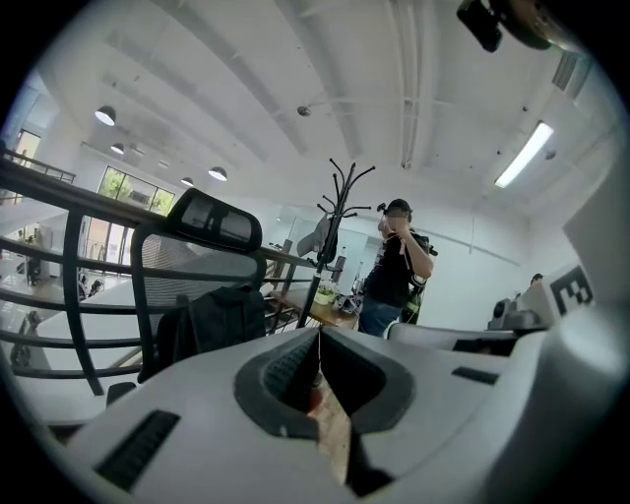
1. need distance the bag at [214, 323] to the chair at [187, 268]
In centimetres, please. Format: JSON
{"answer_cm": 27}
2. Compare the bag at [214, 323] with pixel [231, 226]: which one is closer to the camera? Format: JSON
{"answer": "bag at [214, 323]"}
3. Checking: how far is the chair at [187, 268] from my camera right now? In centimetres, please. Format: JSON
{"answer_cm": 41}
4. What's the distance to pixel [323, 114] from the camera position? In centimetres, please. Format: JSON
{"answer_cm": 213}
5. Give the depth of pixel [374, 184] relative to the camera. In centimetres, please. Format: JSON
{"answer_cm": 274}
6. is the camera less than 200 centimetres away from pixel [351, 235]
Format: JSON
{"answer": false}
